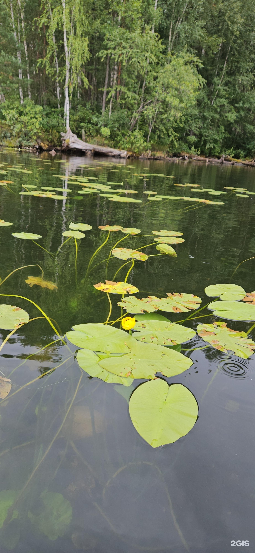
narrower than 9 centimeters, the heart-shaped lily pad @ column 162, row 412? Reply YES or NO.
NO.
